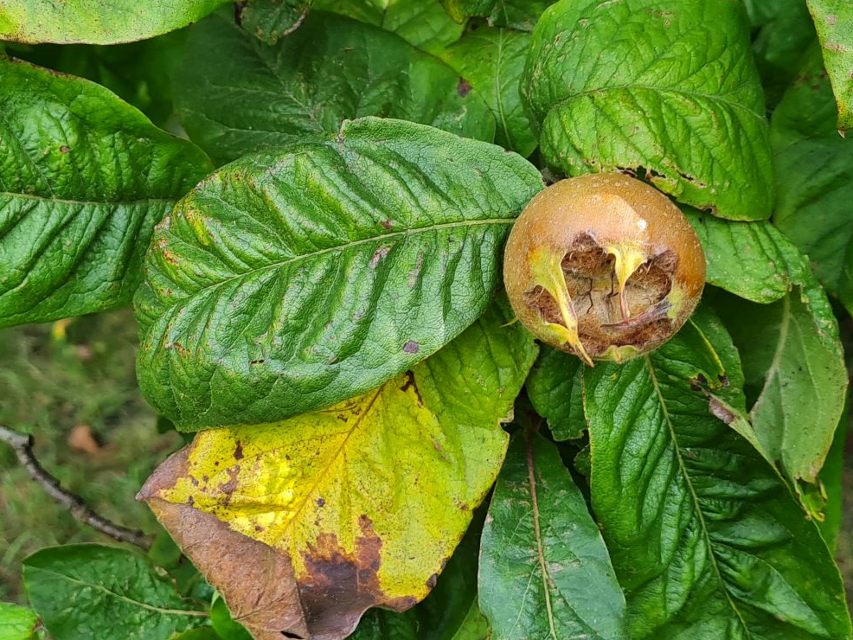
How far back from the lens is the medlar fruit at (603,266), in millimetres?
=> 265 mm
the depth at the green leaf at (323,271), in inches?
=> 11.3 in
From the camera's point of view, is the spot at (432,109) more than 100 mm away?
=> Yep
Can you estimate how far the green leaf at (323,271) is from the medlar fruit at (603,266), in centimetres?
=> 5.7 cm
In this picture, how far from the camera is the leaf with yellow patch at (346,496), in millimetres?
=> 310 mm
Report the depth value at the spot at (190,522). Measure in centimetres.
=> 30.3 cm
